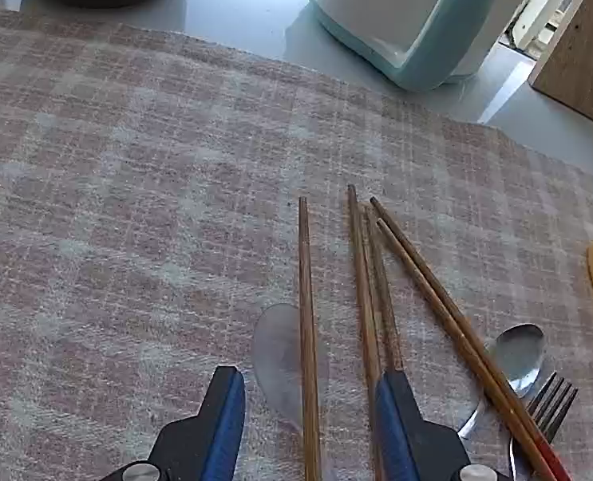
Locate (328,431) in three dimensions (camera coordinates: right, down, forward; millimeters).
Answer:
(13, 81, 198)

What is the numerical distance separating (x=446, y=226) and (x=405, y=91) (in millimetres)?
129

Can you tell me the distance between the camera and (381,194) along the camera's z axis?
0.285 meters

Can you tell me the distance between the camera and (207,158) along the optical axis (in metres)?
0.261

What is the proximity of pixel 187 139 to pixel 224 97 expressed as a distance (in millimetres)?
45

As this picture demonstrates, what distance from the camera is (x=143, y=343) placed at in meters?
0.195

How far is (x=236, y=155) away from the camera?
10.57 inches

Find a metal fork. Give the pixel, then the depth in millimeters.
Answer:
(549, 402), 225 millimeters

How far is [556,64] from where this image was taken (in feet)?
1.418

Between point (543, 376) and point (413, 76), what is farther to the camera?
point (413, 76)

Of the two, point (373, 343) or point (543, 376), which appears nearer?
point (373, 343)

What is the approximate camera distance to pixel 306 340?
21.3cm

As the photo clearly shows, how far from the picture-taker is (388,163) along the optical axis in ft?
0.986

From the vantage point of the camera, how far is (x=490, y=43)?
364 millimetres

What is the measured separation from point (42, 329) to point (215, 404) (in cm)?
12.1

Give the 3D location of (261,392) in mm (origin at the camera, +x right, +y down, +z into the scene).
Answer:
(-15, 63, 198)

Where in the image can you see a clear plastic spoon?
(279, 362)

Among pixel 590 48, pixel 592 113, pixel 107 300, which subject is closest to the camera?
pixel 107 300

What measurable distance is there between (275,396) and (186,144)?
0.144 m

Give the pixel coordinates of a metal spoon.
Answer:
[517,358]
